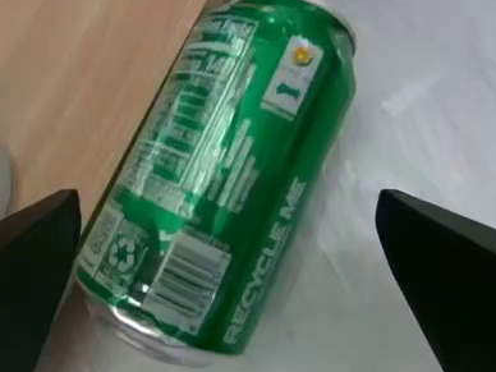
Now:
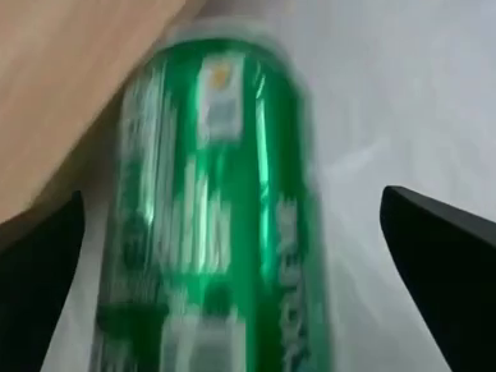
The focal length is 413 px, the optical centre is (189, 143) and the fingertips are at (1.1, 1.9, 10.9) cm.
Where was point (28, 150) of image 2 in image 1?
[129, 85]
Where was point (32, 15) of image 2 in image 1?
out of view
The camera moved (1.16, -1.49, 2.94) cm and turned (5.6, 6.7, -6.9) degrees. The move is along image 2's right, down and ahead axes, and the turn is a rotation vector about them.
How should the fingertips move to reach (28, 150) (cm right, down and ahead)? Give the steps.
Match in image 1: (129, 85)
Lens distortion: small
Without the rotation = (129, 85) rotated by (-5.6, -6.7, 6.9) degrees = (85, 115)
Parallax in x = 85 - 28 = 57 px
Pixels from centre = 85 - 189 = -104 px
Depth = (focal length · move right - pixels from centre · move ahead) / parallax = (413 · 1.16 - (-104) · 2.94) / 57 = (479.08 - (-305.76)) / 57 = 784.84 / 57 = 13.8 cm
Right of the camera = (x - centre x) · depth / focal length = (28 - 189) · 13.8 / 413 = -5.4 cm
Down from the camera = (y - centre y) · depth / focal length = (150 - 143) · 13.8 / 413 = 0.2 cm
From the fingertips = (right, down, depth) - fingertips = (-5.4, 0.2, 13.8) - (1.1, 1.9, 10.9) = (-6.5, -1.7, 2.9) cm
Between the fingers? no
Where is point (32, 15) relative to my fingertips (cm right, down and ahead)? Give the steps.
Match in image 1: out of view, so can't triangulate
Estimated depth ≈ 16.7 cm
Right of the camera = (x - centre x) · depth / focal length = (32 - 189) · 16.7 / 413 = -6.3 cm
Down from the camera = (y - centre y) · depth / focal length = (15 - 143) · 16.7 / 413 = -5.2 cm
From the fingertips = (right, down, depth) - fingertips = (-6.3, -5.2, 16.7) - (1.1, 1.9, 10.9) = (-7.4, -7.1, 5.8) cm
Between the fingers? no
